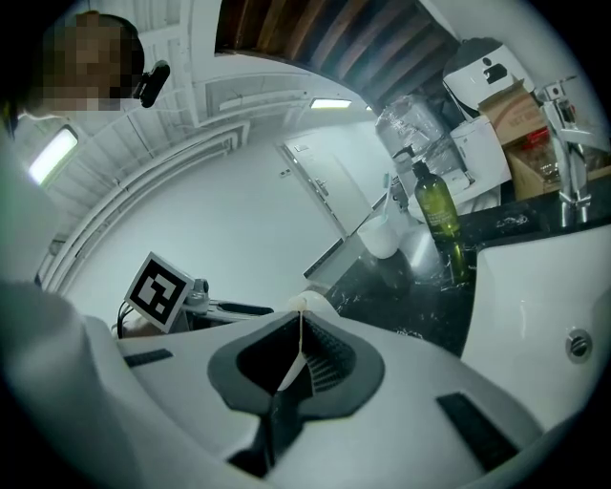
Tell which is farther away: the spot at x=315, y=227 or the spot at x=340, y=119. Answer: spot at x=340, y=119
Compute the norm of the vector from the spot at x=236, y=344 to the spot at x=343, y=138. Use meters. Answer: 3.85
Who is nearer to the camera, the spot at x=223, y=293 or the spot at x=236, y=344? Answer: spot at x=236, y=344
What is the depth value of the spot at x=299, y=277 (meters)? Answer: 2.02
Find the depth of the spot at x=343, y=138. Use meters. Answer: 2.89
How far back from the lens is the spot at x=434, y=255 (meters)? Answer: 0.20
